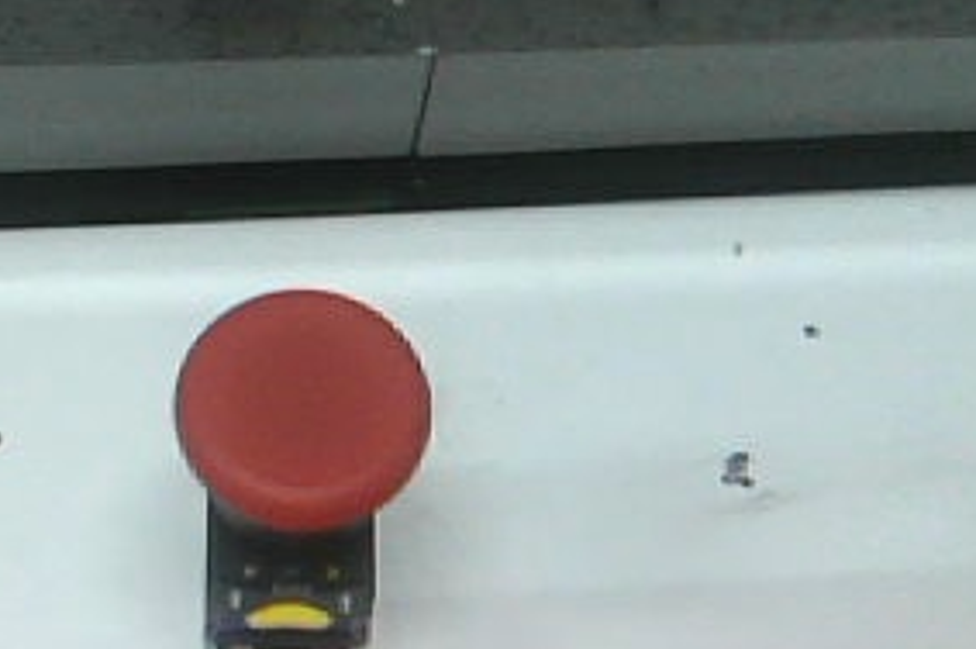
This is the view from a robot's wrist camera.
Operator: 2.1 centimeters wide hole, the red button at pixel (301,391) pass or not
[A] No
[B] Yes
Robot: A
